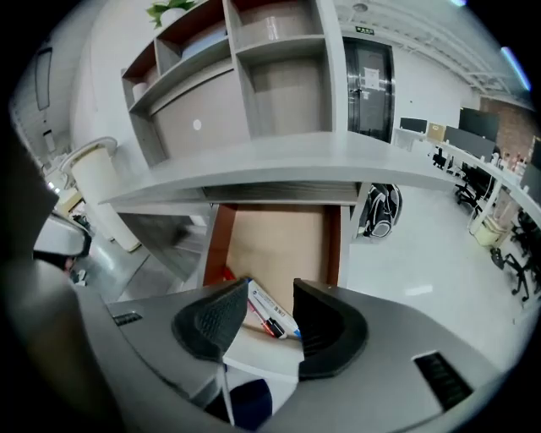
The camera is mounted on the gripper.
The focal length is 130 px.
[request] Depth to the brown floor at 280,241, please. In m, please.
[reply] Somewhere near 0.204 m.
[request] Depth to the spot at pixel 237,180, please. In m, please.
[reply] Somewhere near 0.099 m.
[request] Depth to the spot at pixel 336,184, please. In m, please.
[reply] Somewhere near 0.134 m.
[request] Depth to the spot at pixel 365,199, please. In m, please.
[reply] Somewhere near 0.126 m.
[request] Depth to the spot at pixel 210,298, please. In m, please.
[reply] Somewhere near 0.062 m.
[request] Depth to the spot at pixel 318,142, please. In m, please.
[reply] Somewhere near 0.159 m.
